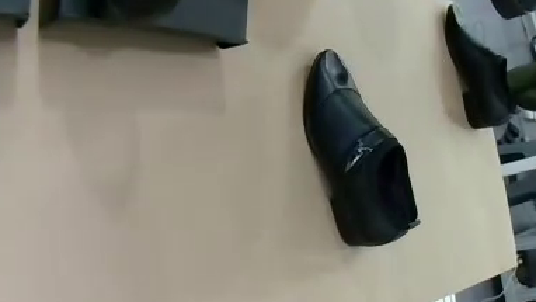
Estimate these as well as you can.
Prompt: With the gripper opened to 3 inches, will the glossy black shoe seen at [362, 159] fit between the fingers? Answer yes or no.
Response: no

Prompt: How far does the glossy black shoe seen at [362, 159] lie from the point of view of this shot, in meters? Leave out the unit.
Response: 0.619

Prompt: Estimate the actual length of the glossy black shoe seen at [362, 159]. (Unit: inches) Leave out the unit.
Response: 10.6

